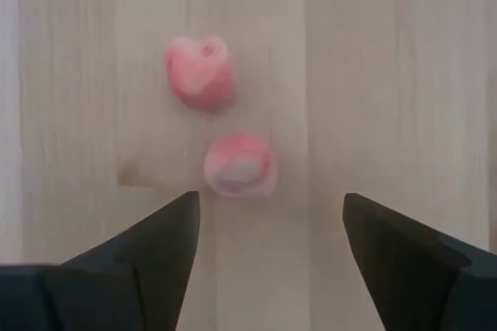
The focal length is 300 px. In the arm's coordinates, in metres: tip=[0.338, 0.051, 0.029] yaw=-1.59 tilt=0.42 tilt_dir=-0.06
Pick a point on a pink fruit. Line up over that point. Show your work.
Pink fruit: pixel (200, 60)
Going straight down, the gripper lands at: (263, 206)
Gap right in the picture ≈ -0.027 m
Gap up in the picture ≈ 0.060 m
Picture right, in the arm's axes = (cos(yaw), sin(yaw)) = (cos(-1.59), sin(-1.59)) = (-0.019, -1.000)
Picture up, in the arm's axes = (-sin(yaw), cos(yaw)) = (1.000, -0.019)
Move = gap right * picture right + gap up * picture up = -0.027 * (-0.019, -1.000) + 0.060 * (1.000, -0.019) = (0.061, 0.026) m
New position = tip + move = (0.338, 0.051) + (0.061, 0.026) = (0.399, 0.077) m
Length of the move = sqrt(0.061^2 + 0.026^2) = 0.066 m
Lined up before moving (within 0.02 m)? 0.066 >= 0.02, so no
